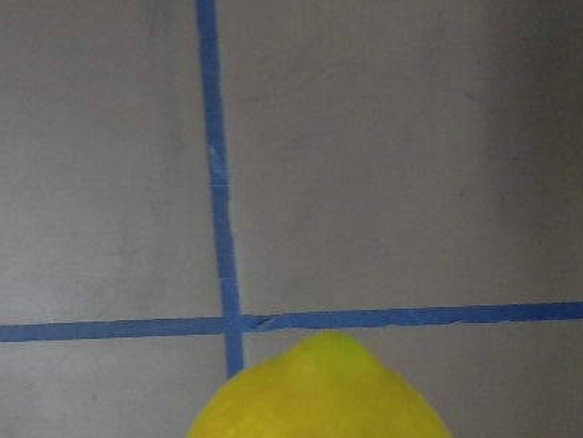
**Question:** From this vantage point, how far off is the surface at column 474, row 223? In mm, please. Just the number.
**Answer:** 356

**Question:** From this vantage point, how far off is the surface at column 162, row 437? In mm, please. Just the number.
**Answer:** 380

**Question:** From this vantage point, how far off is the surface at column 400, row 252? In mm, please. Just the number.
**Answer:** 359

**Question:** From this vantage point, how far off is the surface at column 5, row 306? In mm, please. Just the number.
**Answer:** 363

